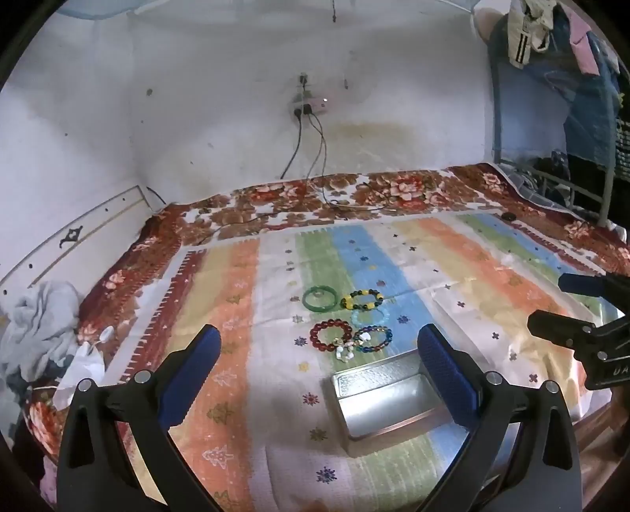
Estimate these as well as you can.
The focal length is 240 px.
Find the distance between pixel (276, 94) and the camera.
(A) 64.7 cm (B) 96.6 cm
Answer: (B)
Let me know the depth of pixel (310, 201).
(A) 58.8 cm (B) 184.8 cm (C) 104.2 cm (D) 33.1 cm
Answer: (C)
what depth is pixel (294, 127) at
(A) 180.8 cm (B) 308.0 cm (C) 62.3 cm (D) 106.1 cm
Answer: (D)
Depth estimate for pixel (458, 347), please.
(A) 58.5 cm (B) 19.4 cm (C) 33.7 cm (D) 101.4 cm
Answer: (C)
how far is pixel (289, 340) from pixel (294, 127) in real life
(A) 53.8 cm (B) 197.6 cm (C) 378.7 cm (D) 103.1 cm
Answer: (D)
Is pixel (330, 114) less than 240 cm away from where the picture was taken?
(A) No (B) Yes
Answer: (B)
